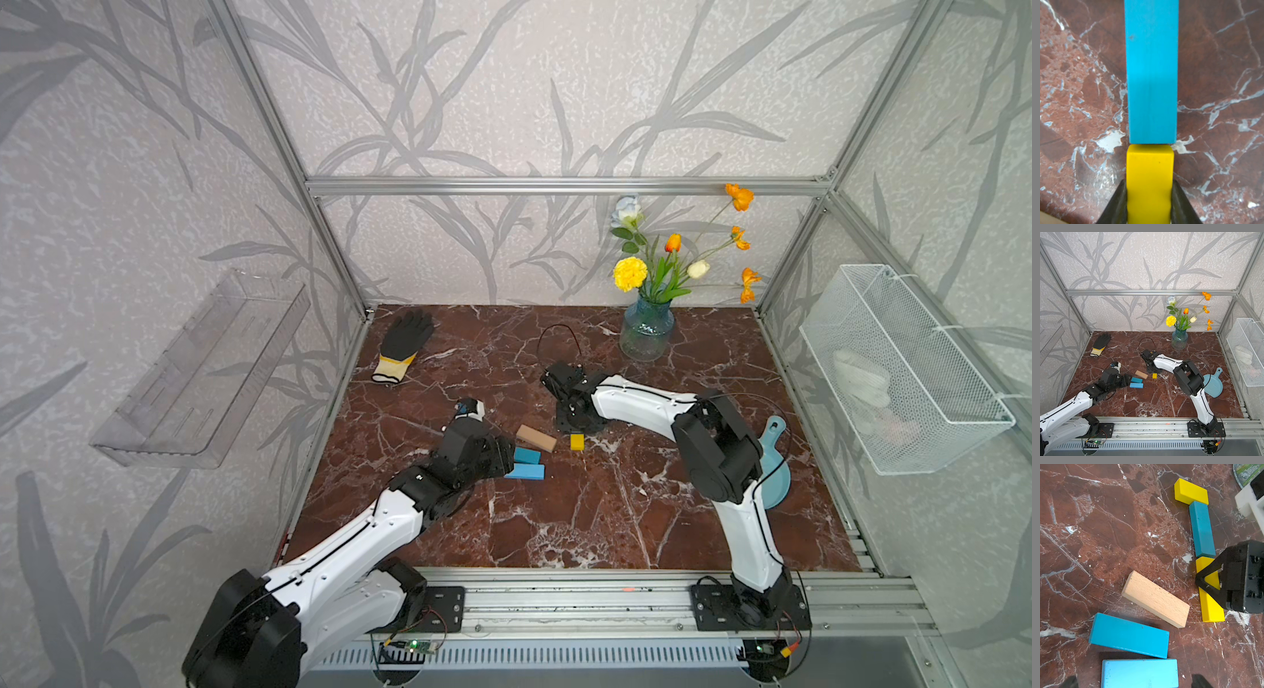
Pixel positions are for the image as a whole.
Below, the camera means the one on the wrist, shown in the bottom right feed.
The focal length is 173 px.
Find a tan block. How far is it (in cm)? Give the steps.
Position in the image: (1155, 598)
Opposite edges: (1126, 581), (1187, 618)
Span in pixels = sqrt((1187 - 1126)^2 + (618 - 581)^2) = 71 px
Physical span ≈ 9.2 cm
Depth = focal length * physical span / span in pixels = 173 * 9.2 / 71 = 22.4 cm
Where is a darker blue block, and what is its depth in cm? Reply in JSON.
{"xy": [1129, 635], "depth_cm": 18.8}
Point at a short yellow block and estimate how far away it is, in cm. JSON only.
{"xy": [1190, 491], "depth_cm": 28.9}
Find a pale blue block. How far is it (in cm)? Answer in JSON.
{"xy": [1156, 681], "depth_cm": 18.8}
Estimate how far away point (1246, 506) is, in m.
0.20
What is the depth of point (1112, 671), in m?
0.17
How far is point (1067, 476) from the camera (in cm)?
22.2
